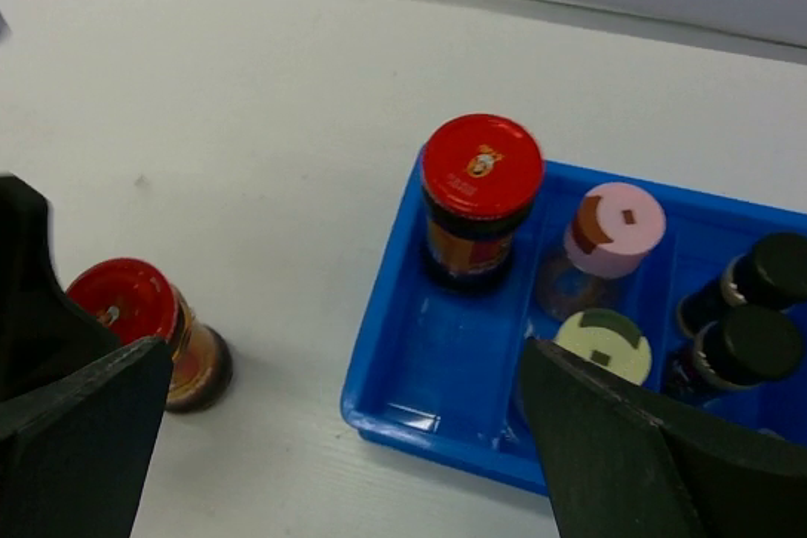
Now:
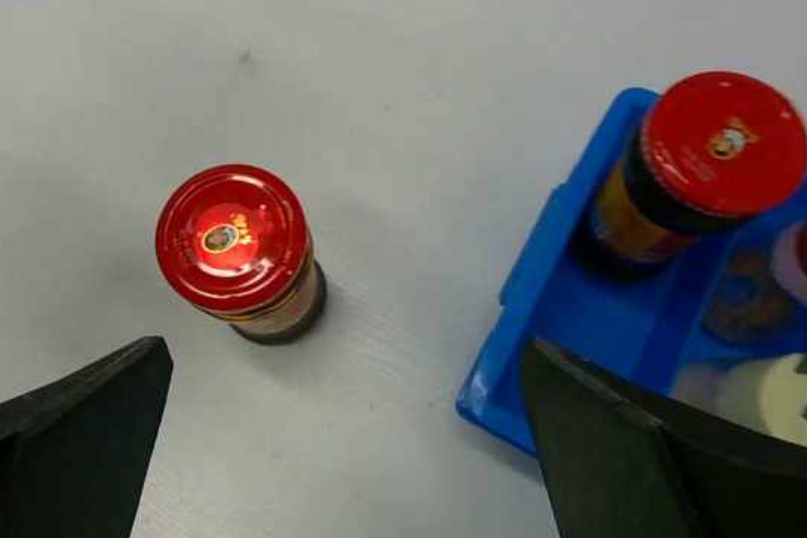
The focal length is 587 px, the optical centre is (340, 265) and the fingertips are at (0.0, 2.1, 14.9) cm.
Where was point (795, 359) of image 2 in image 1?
[578, 316]
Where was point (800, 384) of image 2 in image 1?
[585, 335]
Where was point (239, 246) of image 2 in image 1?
[120, 321]
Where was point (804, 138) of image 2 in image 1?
[535, 146]
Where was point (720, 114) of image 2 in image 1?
[470, 146]
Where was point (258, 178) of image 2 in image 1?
[131, 265]
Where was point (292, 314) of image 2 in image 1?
[193, 377]
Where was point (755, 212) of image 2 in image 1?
[519, 207]
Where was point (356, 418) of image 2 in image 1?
[277, 462]
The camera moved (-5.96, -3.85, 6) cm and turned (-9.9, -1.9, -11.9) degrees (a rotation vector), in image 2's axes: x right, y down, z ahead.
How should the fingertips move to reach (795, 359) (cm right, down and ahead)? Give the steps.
In image 1: (578, 316)
Lens distortion: small
Corrected for the turn = (578, 316) rotated by (9.9, 1.9, 11.9) degrees = (594, 265)
Parallax in x = 594 - 795 = -201 px
Pixels from centre = 594 - 340 = 254 px
Depth = (focal length * move right - pixels from centre * move ahead) / parallax = (587 * (-5.96) - 254 * 6) / (-201) = (-3498.52 - 1524) / (-201) = -5022.52 / (-201) = 25.0 cm
Right of the camera ~ 19.7 cm
Down from the camera ~ 4.0 cm
From the fingertips = (right, down, depth) - fingertips = (19.7, 4.0, 25.0) - (0.0, 2.1, 14.9) = (19.7, 1.9, 10.1) cm
Between the fingers? no
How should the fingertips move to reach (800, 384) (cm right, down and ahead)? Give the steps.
In image 1: (585, 335)
Lens distortion: small
Corrected for the turn = (585, 335) rotated by (9.9, 1.9, 11.9) degrees = (595, 285)
Parallax in x = 595 - 800 = -205 px
Pixels from centre = 595 - 340 = 255 px
Depth = (focal length * move right - pixels from centre * move ahead) / parallax = (587 * (-5.96) - 255 * 6) / (-205) = (-3498.52 - 1530) / (-205) = -5028.52 / (-205) = 24.5 cm
Right of the camera ~ 19.5 cm
Down from the camera ~ 5.0 cm
From the fingertips = (right, down, depth) - fingertips = (19.5, 5.0, 24.5) - (0.0, 2.1, 14.9) = (19.5, 2.9, 9.6) cm
Between the fingers? no
